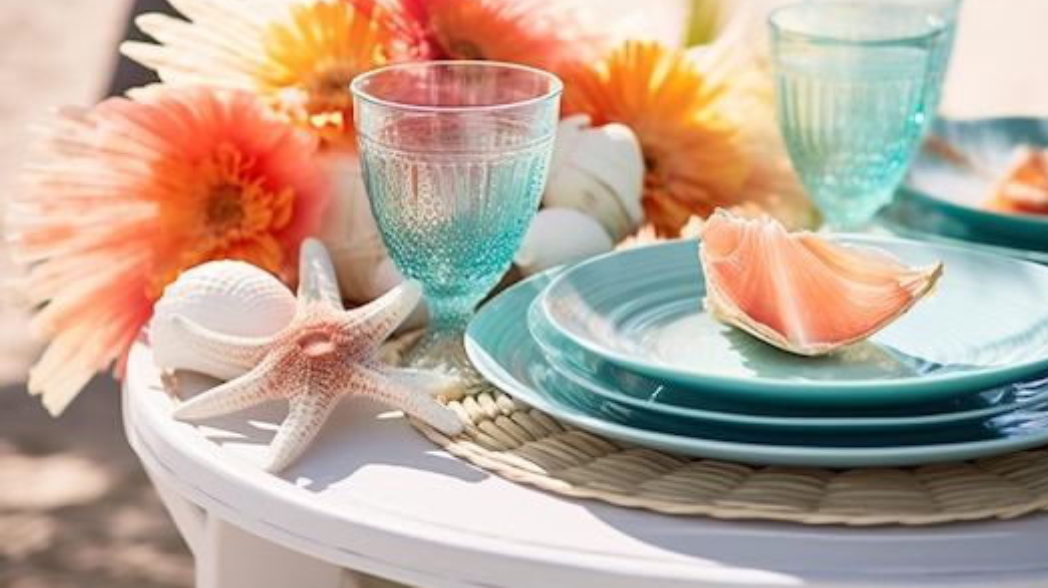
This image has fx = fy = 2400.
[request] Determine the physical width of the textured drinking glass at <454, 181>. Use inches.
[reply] 2.9 inches
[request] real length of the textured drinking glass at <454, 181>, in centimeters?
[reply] 12.9 centimeters
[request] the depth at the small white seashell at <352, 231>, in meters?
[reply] 1.126 meters
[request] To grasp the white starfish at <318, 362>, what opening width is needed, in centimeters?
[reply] 10.5 centimeters
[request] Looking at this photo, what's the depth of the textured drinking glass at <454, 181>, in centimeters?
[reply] 98.8 centimeters
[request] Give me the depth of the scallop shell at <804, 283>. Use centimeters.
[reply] 98.2 centimeters
